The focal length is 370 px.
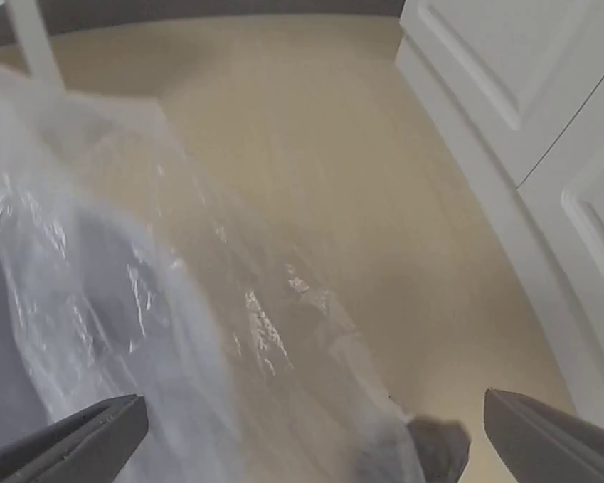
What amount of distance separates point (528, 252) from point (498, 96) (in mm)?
201

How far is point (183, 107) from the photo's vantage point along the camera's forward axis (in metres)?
0.546

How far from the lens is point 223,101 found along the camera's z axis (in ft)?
1.846

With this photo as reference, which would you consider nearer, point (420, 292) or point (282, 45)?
point (420, 292)

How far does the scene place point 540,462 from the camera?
6.7 cm

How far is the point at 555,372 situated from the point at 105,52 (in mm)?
898

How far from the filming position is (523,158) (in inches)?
15.44

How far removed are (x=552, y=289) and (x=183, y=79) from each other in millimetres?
636

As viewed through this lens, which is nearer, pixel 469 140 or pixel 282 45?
pixel 469 140

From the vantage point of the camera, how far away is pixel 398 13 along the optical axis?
786 millimetres

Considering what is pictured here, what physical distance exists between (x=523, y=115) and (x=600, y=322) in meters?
0.246

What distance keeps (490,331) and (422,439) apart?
25.2 centimetres

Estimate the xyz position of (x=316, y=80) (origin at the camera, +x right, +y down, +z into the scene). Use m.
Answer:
(0.026, -0.286, 0.619)

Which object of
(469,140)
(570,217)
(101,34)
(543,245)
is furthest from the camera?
(101,34)

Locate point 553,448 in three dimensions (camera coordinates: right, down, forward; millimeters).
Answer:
(53, 45, 63)

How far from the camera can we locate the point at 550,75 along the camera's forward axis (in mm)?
325

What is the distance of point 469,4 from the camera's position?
1.370ft

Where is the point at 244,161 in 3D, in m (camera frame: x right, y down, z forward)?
(-0.080, -0.109, 0.500)

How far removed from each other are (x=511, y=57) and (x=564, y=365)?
1.240 feet

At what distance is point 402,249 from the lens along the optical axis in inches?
17.92

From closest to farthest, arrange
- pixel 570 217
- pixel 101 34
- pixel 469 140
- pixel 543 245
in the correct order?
1. pixel 570 217
2. pixel 543 245
3. pixel 469 140
4. pixel 101 34

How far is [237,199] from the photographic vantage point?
465mm

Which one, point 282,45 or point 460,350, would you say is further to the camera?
point 282,45
